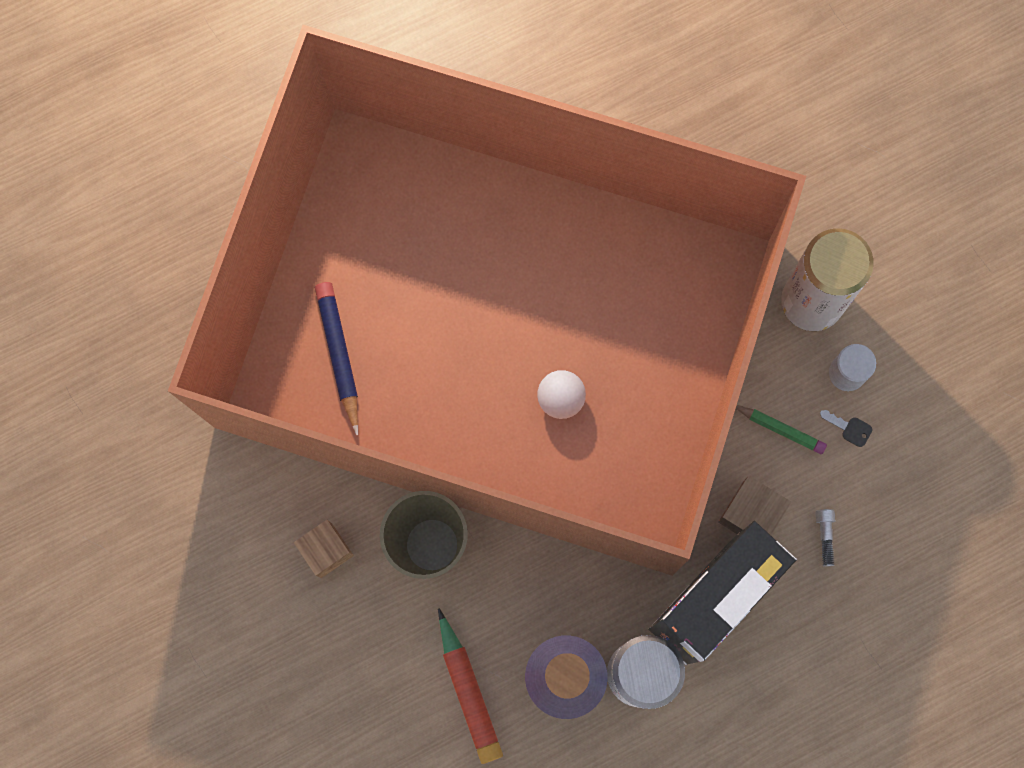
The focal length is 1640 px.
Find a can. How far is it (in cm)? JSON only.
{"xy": [646, 672], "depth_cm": 119.3}
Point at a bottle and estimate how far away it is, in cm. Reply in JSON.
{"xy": [566, 677], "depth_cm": 109.8}
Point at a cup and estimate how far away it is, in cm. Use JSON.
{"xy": [423, 534], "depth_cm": 134.6}
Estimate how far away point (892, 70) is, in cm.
141.4
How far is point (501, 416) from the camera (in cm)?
136.3
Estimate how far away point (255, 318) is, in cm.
137.1
